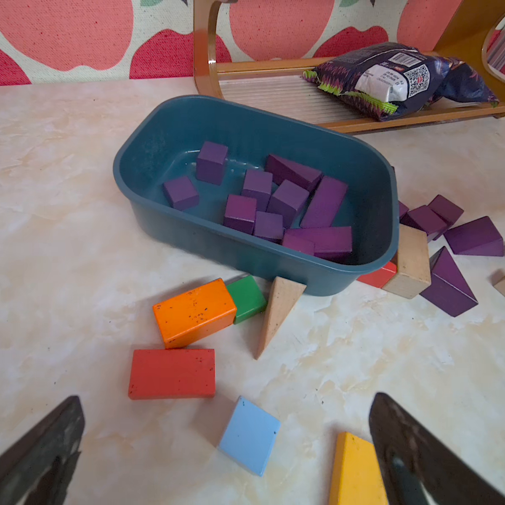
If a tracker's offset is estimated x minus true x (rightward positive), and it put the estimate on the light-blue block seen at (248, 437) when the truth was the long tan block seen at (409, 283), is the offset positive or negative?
negative
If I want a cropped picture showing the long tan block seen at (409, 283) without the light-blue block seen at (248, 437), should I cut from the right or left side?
left
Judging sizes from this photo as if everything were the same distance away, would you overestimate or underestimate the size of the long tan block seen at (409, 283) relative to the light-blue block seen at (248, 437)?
underestimate
